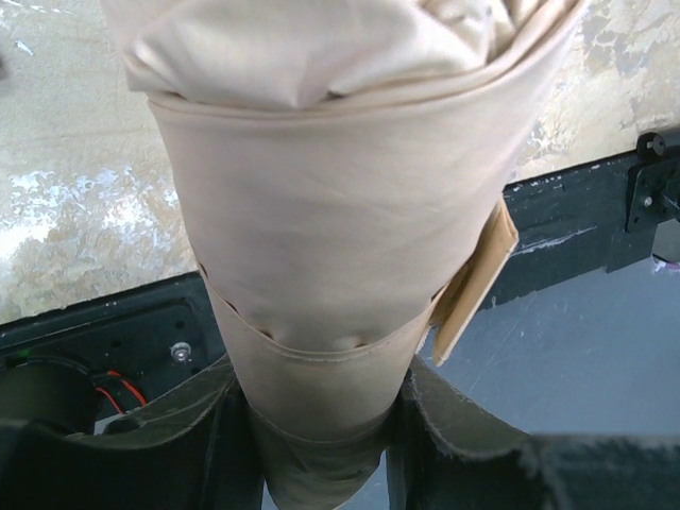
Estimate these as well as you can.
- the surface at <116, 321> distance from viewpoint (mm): 298
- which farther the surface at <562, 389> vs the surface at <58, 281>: surface at <562, 389>
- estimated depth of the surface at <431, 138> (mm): 63
